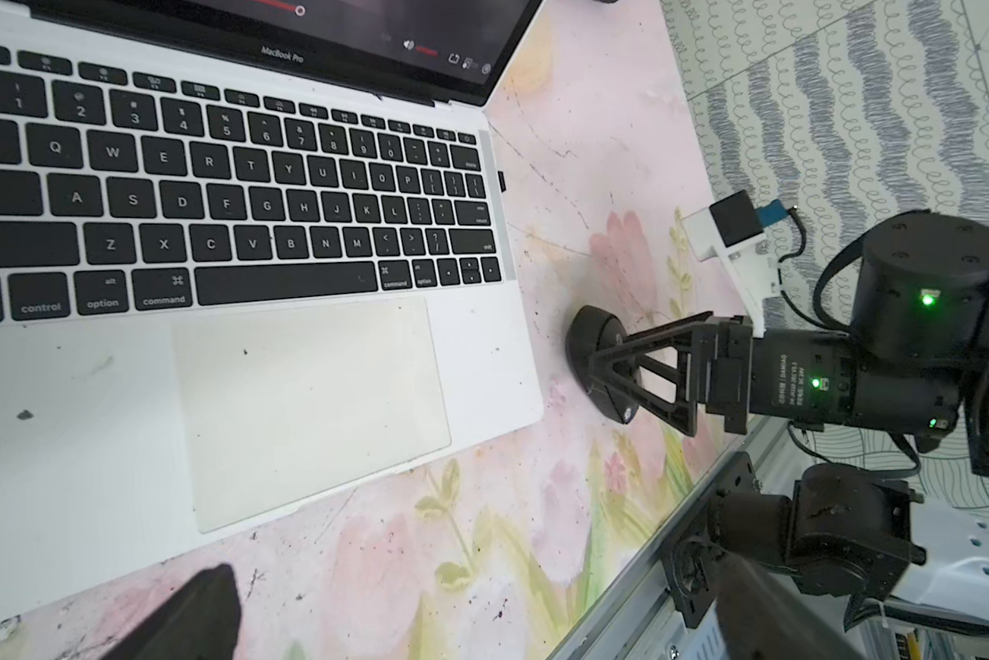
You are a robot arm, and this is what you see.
- distance from fingertips to the laptop at pixel column 176, row 69: 25 centimeters.
- lateral correction for the keyboard at pixel column 120, row 190: Left.
- end effector to the keyboard at pixel column 120, row 190 axial: 15 centimeters.
